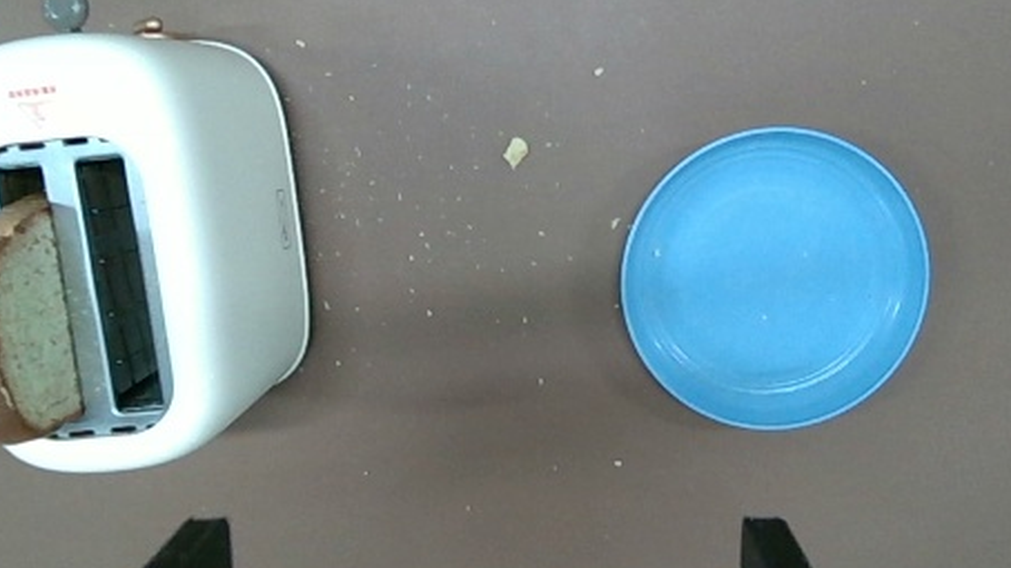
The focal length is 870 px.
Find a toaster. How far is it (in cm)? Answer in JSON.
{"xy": [148, 132], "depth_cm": 41.4}
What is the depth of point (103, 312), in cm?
43.2
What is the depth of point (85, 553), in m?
0.614
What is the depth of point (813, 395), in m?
0.575
